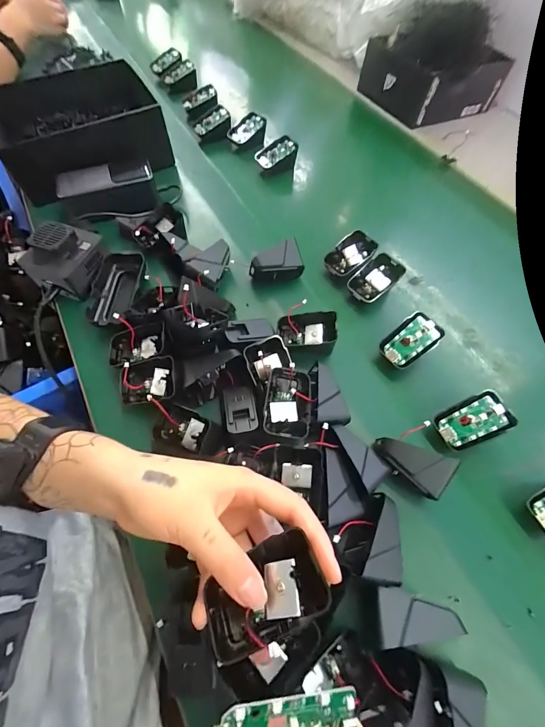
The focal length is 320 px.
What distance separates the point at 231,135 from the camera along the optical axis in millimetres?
586

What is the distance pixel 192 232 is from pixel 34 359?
29.6cm

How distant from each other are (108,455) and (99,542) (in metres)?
0.179

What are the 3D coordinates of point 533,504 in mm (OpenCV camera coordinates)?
(241, 130, 298)

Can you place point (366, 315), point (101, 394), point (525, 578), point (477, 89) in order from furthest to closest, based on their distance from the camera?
point (477, 89)
point (366, 315)
point (101, 394)
point (525, 578)

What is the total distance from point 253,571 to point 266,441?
124mm

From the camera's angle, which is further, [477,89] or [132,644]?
[477,89]

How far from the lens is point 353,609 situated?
26.3 cm

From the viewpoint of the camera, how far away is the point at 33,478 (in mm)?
233

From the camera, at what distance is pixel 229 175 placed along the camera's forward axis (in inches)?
23.56

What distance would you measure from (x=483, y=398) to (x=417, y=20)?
0.767 m

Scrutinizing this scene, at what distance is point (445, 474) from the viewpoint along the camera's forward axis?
28.1 cm

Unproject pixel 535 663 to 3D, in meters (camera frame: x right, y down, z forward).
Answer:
(0.204, 0.233, 0.250)

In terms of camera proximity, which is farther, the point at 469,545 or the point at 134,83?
the point at 134,83

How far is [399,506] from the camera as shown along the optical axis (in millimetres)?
303

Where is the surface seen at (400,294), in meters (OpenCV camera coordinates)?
(0.176, -0.095, 0.444)

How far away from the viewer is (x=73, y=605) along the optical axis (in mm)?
263

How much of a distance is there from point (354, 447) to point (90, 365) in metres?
0.310

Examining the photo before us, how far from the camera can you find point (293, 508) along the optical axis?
0.656 ft

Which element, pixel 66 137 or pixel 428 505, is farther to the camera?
pixel 66 137

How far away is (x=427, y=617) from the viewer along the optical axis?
236mm

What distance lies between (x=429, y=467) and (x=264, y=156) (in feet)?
1.794

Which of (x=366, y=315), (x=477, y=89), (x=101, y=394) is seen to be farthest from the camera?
(x=477, y=89)
